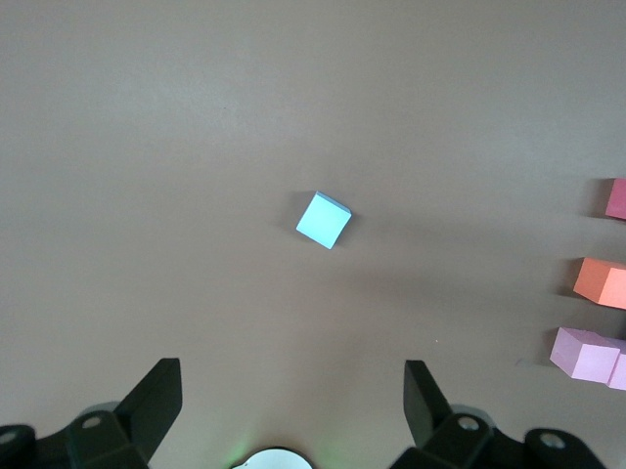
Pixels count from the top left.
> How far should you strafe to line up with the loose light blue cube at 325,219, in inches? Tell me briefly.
About 0.9 in to the right, I think.
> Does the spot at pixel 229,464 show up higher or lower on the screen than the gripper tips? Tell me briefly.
The spot at pixel 229,464 is lower in the frame.
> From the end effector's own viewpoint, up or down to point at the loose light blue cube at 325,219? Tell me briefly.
In the picture, up.
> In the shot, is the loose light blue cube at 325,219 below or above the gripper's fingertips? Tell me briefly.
In the shot, the loose light blue cube at 325,219 is above the gripper's fingertips.
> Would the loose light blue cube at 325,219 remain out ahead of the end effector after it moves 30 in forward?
No
